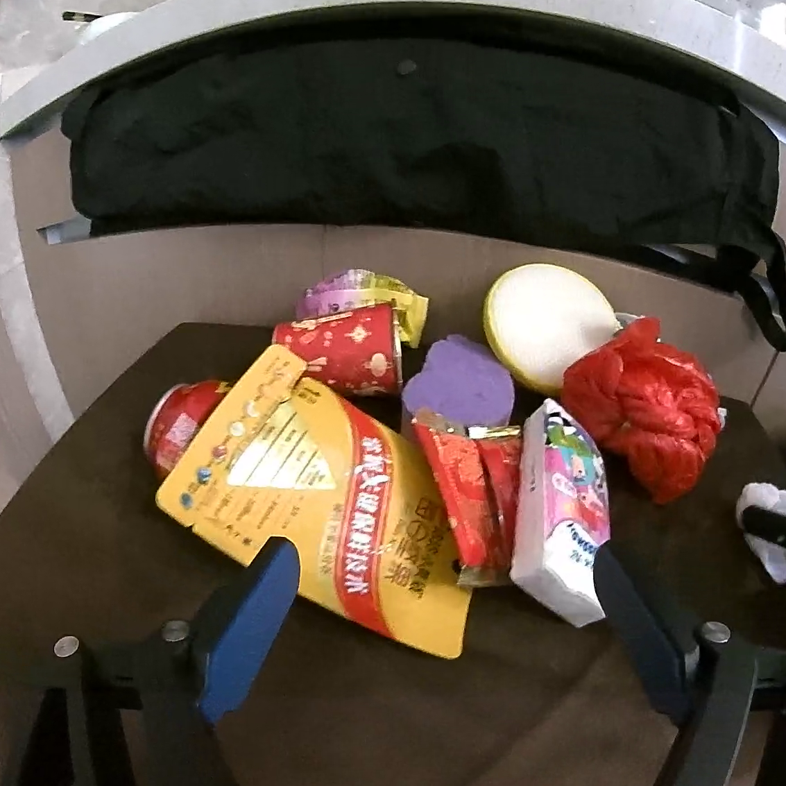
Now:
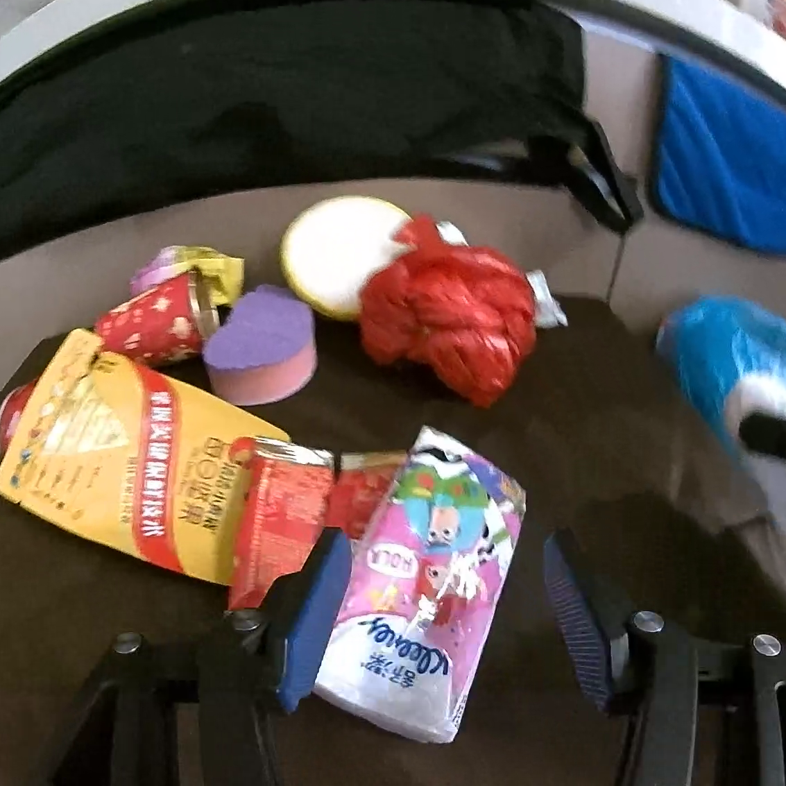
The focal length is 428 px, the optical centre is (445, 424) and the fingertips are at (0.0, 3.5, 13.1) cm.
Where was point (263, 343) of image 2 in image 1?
[465, 401]
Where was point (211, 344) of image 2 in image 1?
[409, 389]
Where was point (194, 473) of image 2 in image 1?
[404, 533]
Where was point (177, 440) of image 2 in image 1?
[387, 494]
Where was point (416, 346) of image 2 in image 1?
[615, 437]
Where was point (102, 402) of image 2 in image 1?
[306, 436]
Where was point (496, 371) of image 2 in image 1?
[684, 475]
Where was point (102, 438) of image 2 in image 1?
[304, 477]
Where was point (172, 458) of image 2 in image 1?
[381, 512]
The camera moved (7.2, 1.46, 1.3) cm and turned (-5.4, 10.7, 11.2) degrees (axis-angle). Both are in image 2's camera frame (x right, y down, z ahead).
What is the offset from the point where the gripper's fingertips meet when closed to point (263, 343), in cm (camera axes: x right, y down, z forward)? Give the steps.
Same point in image 1: (465, 401)
Lens distortion: too large to triangulate
Depth ≈ 23.9 cm
Right of the camera ≈ -11.0 cm
Down from the camera ≈ -4.9 cm
From the fingertips = (right, down, depth) - fingertips = (-11.0, -4.9, 23.9) - (0.0, 3.5, 13.1) = (-11.0, -8.4, 10.8) cm
Would the fingertips close on that exact spot? no
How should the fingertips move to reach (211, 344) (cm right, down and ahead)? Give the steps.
Same point in image 1: (409, 389)
Lens distortion: too large to triangulate
Depth ≈ 23.4 cm
Right of the camera ≈ -14.6 cm
Down from the camera ≈ -5.0 cm
From the fingertips = (right, down, depth) - fingertips = (-14.6, -5.0, 23.4) - (0.0, 3.5, 13.1) = (-14.6, -8.5, 10.3) cm
Would the fingertips close on that exact spot? no
